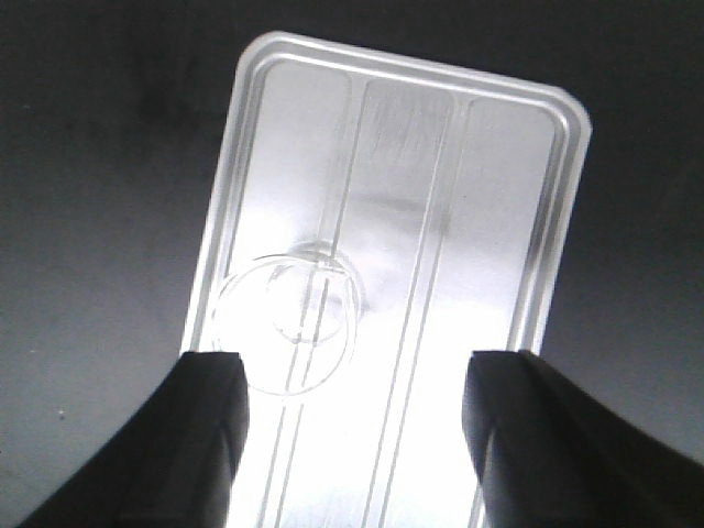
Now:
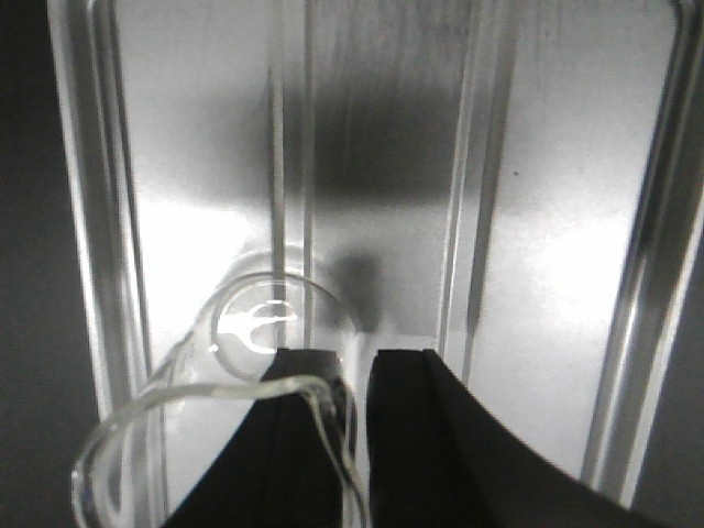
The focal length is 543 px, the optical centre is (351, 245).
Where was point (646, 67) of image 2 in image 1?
[537, 150]
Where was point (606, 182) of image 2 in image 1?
[514, 210]
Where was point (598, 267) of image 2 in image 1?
[508, 261]
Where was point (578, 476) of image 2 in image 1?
hidden
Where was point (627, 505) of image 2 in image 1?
hidden
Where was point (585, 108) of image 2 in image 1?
[504, 167]
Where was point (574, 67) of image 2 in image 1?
[500, 145]
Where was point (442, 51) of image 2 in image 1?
[431, 125]
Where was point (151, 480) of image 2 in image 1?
hidden
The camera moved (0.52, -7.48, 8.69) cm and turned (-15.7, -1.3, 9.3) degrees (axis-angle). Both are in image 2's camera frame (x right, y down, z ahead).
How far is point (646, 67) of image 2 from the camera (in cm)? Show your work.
Match in image 1: (537, 150)
Lens distortion: small
With the camera's turn undone = (537, 150) rotated by (15.7, 1.3, -9.3) degrees = (538, -51)
Disparity in y = -51 - 67 = -118 px
Pixels from centre = -51 - 245 = -296 px
Depth = (focal length · move down - pixels from centre · move ahead) / disparity = (543 · (-7.48) - (-296) · 8.69) / (-118) = (-4061.64 - (-2572.24)) / (-118) = -1489.4 / (-118) = 12.6 cm
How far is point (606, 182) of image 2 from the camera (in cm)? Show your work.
Match in image 1: (514, 210)
Lens distortion: small
With the camera's turn undone = (514, 210) rotated by (15.7, 1.3, -9.3) degrees = (518, 24)
Disparity in y = 24 - 182 = -158 px
Pixels from centre = 24 - 245 = -221 px
Depth = (focal length · move down - pixels from centre · move ahead) / disparity = (543 · (-7.48) - (-221) · 8.69) / (-158) = (-4061.64 - (-1920.49)) / (-158) = -2141.15 / (-158) = 13.6 cm
